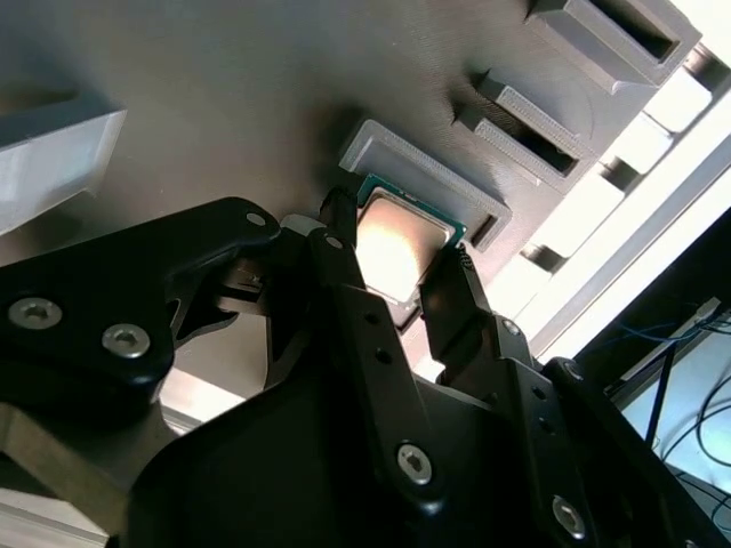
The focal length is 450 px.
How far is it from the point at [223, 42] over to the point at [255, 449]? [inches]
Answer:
4.8 in
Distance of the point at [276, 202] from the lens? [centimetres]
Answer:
15.9 cm
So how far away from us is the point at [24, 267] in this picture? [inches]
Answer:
2.7 in
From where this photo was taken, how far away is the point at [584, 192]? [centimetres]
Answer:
16.5 cm
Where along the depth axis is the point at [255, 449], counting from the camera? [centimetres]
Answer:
6.2 cm
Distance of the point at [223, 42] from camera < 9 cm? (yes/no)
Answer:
no
